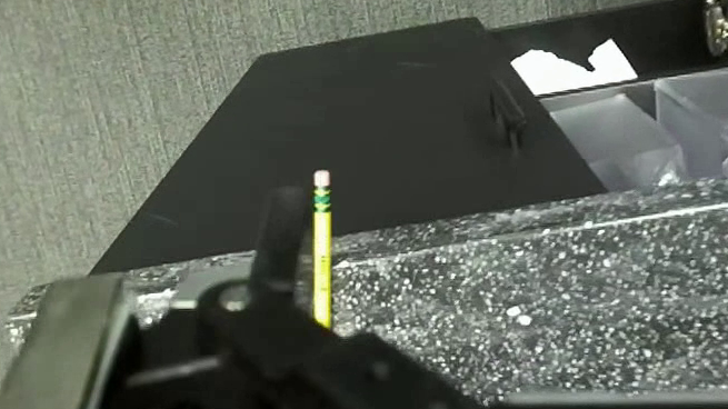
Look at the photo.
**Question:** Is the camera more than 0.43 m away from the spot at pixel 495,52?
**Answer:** Yep.

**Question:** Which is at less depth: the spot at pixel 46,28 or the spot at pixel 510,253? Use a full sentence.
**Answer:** Of the spot at pixel 46,28 and the spot at pixel 510,253, the camera is closer to the spot at pixel 510,253.

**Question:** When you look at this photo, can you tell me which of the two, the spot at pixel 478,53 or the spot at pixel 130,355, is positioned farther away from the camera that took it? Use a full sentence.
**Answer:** Of the spot at pixel 478,53 and the spot at pixel 130,355, the camera is farther from the spot at pixel 478,53.

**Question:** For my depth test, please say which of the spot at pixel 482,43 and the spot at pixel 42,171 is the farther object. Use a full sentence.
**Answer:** Of the two, the spot at pixel 482,43 and the spot at pixel 42,171, the farther is the spot at pixel 42,171.

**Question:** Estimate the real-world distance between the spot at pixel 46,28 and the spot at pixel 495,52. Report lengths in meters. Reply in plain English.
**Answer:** Straight-line distance, the spot at pixel 46,28 to the spot at pixel 495,52: 0.727 m.

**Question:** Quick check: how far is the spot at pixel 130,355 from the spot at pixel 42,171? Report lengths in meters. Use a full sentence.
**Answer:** A straight line from the spot at pixel 130,355 to the spot at pixel 42,171 would be 1.301 m long.

